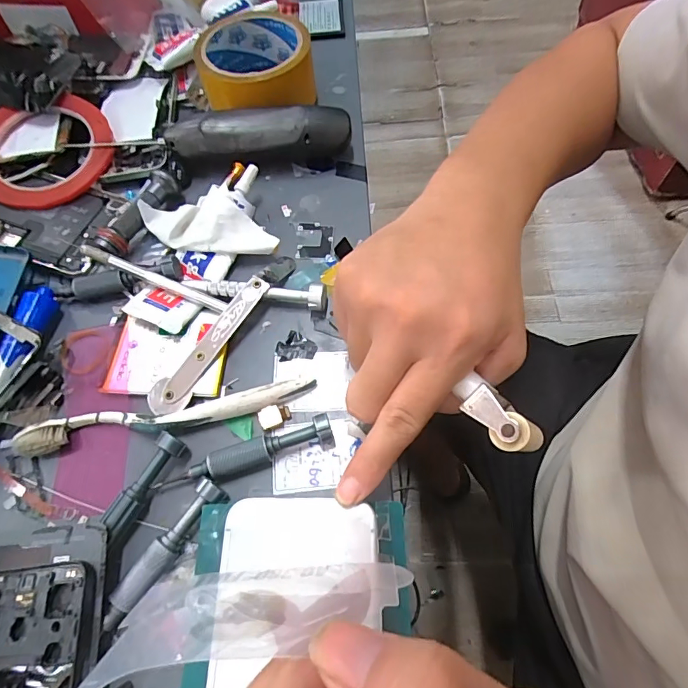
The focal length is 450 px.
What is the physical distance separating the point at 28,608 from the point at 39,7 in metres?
0.494

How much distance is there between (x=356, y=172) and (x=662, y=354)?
0.252 meters

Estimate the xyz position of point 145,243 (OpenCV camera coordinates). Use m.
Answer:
(-0.149, -0.075, 0.340)

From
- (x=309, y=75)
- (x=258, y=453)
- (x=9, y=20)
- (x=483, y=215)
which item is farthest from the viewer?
(x=9, y=20)

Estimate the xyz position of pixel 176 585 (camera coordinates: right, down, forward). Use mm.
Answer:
(-60, 86, 161)

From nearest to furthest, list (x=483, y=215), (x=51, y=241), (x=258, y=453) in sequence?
(x=483, y=215) → (x=258, y=453) → (x=51, y=241)

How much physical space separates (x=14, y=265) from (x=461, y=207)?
30.3cm

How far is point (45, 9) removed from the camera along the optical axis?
41.7cm

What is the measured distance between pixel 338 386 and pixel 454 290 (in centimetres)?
11.1

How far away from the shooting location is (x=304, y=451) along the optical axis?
0.271 metres

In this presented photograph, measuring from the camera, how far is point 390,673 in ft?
0.339

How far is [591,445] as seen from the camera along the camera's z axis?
34.8 centimetres

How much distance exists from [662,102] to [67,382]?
0.426 meters

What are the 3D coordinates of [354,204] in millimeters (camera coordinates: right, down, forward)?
(8, -108, 352)

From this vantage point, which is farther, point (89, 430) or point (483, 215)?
point (89, 430)

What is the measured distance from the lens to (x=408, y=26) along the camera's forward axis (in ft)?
5.877

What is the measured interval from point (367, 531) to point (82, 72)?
445mm

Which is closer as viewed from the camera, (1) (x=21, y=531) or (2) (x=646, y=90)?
(1) (x=21, y=531)

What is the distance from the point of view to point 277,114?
0.349 m

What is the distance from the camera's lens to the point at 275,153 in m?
0.359

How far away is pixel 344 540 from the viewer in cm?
22.6

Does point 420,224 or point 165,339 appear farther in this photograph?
point 165,339

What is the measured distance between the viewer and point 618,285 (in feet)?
3.688
